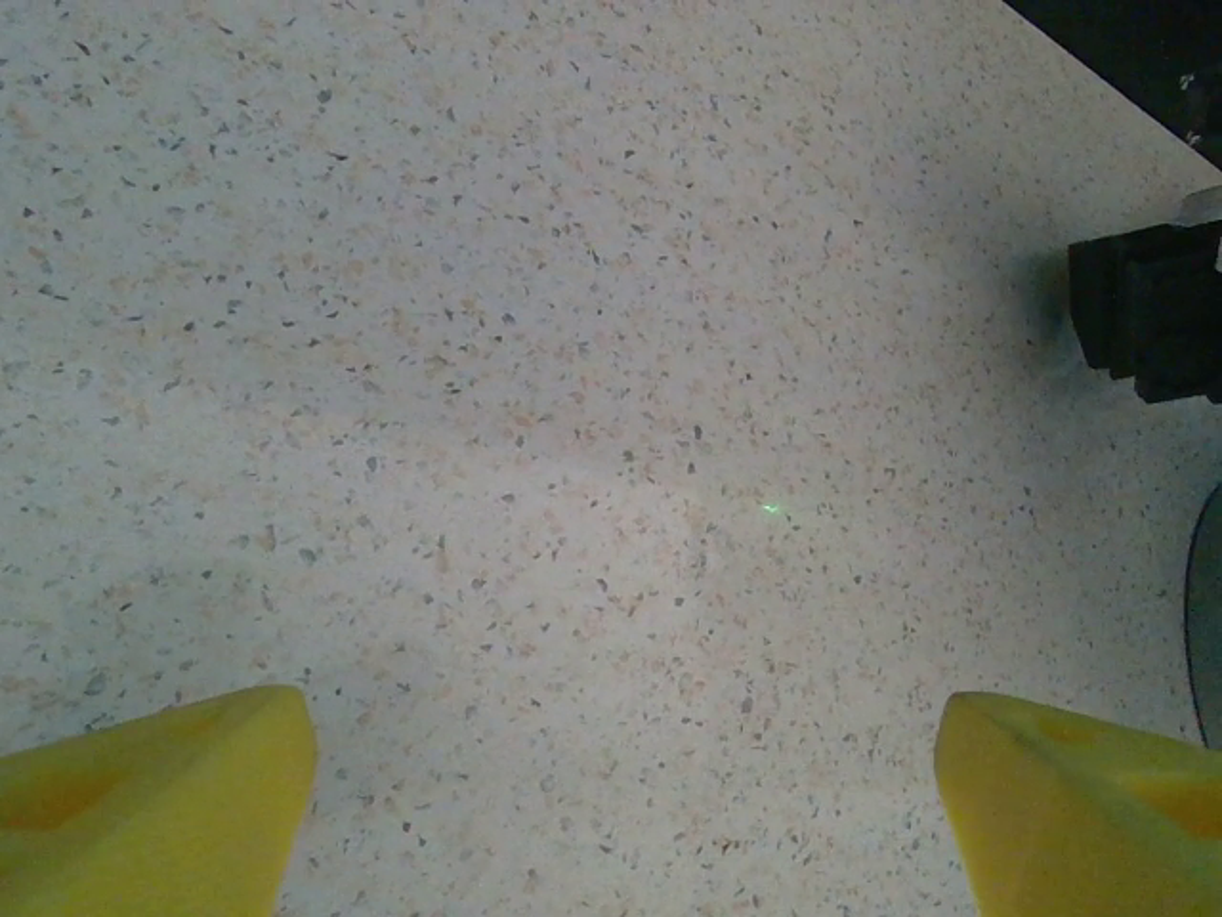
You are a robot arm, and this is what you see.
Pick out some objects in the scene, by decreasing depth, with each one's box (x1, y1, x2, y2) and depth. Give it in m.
dark gray round object: [1184, 487, 1222, 749], 0.364 m
black plastic part: [1069, 222, 1222, 403], 0.275 m

